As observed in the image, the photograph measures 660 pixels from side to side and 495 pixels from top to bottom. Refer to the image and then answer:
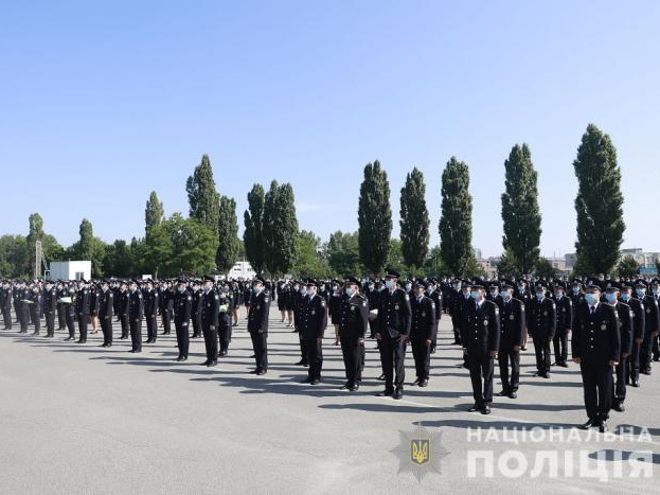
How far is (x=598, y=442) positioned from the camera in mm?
6750

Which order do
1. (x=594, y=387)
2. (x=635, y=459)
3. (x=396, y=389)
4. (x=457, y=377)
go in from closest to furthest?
(x=635, y=459) → (x=594, y=387) → (x=396, y=389) → (x=457, y=377)

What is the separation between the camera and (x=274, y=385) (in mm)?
10556

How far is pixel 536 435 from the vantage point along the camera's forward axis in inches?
279

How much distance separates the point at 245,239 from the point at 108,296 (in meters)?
49.5

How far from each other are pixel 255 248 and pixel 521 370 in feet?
180

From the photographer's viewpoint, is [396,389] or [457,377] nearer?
[396,389]

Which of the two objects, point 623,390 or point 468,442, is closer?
point 468,442

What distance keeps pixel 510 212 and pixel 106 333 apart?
38.8m

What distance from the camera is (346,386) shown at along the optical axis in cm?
1017

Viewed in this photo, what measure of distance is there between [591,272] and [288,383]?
122 feet

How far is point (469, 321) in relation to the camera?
340 inches

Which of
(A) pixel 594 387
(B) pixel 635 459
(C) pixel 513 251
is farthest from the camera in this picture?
(C) pixel 513 251

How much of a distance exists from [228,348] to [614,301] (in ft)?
35.7

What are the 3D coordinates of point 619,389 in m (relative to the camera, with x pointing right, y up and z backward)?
(4.42, -2.17, -8.63)

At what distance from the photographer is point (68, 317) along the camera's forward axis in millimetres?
18796

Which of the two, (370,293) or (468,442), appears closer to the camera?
(468,442)

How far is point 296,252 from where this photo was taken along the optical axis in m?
60.9

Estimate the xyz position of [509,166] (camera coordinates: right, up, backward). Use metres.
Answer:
(15.51, 6.98, -48.76)

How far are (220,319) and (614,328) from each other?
362 inches

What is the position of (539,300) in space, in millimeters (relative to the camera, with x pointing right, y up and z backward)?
(4488, -1135, -12050)

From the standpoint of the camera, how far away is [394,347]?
31.6ft

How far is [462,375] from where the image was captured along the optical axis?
38.3ft
